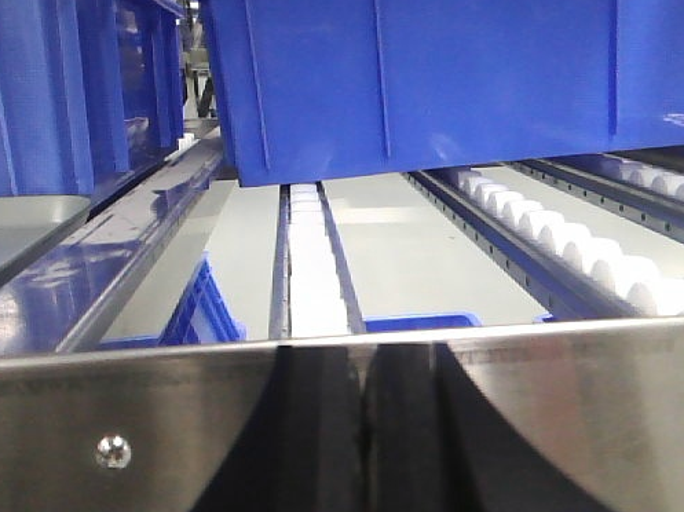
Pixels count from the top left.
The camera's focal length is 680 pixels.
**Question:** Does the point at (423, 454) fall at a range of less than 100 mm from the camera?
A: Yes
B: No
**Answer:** A

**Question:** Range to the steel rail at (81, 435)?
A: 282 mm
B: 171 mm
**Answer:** B

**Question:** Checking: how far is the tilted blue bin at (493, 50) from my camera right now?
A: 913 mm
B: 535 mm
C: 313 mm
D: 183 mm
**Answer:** B

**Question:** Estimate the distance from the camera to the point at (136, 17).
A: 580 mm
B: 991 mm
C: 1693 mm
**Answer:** A

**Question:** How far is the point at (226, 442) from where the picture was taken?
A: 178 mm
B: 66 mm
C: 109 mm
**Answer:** A

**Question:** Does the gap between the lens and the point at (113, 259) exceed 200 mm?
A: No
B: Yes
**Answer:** B

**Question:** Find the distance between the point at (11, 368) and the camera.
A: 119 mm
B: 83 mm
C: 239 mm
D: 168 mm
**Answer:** D

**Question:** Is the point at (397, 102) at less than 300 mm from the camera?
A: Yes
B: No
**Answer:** B

